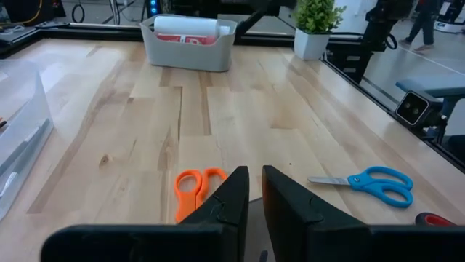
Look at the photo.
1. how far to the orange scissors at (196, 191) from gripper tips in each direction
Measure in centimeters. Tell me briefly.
I'd say 4.9cm left, 8.0cm down and 10.7cm forward.
